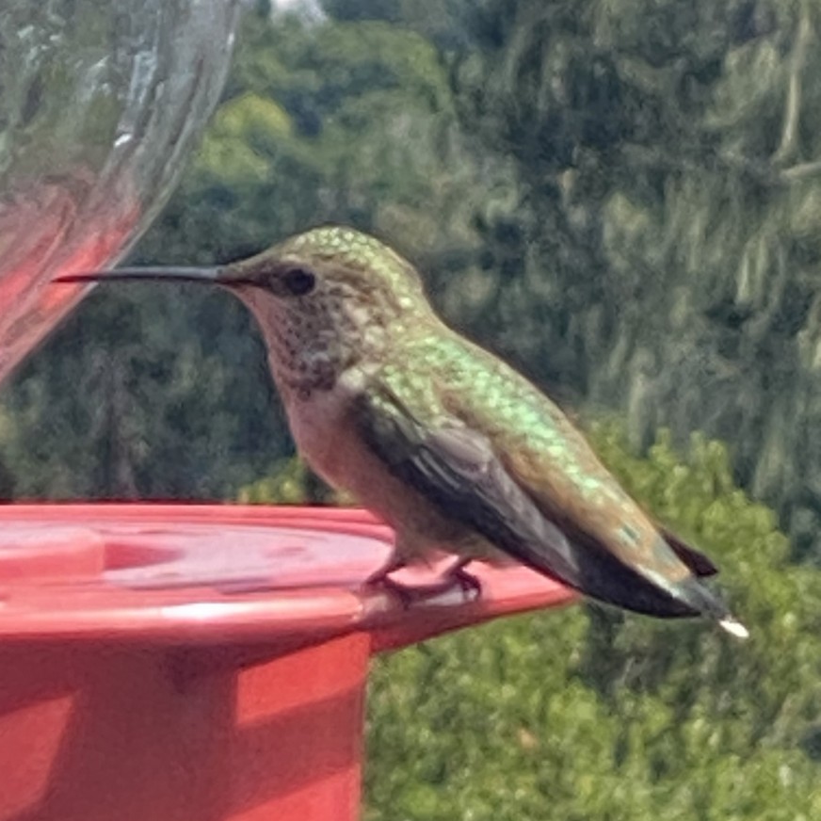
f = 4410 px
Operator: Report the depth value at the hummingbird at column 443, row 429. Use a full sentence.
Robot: Seen from the camera, the hummingbird at column 443, row 429 lies at a depth of 45.4 centimeters.
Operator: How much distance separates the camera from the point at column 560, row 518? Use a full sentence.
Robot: The estimated depth of the point at column 560, row 518 from the camera is 44.8 centimeters.
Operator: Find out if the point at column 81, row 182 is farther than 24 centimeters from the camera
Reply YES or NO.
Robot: YES
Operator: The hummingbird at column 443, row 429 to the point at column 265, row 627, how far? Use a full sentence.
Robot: The real-world distance between the hummingbird at column 443, row 429 and the point at column 265, row 627 is approximately 7.7 centimeters.
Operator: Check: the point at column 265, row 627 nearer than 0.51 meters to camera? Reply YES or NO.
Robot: YES
